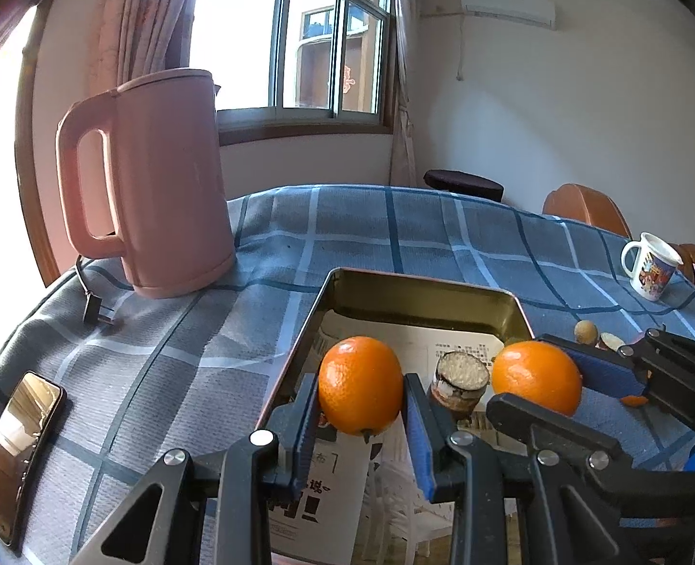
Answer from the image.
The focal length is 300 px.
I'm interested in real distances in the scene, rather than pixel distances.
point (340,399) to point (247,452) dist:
4.0 cm.
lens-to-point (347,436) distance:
15.3 cm.
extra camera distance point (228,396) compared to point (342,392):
7.4 cm.
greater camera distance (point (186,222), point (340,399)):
Point (186,222).
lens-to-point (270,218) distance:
38.6 cm.
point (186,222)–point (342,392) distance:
24.8 cm.
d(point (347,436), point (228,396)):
8.2 cm.
